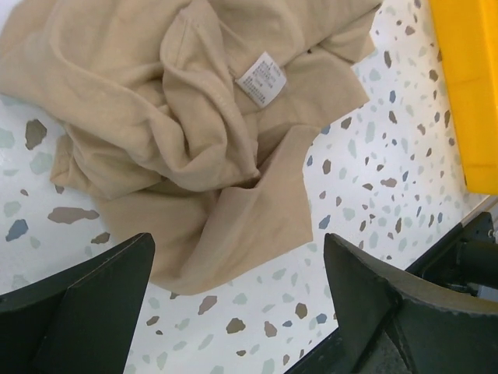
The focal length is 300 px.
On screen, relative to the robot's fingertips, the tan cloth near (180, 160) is higher.
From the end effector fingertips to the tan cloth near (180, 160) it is 5.8cm.
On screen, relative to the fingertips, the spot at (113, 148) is higher.
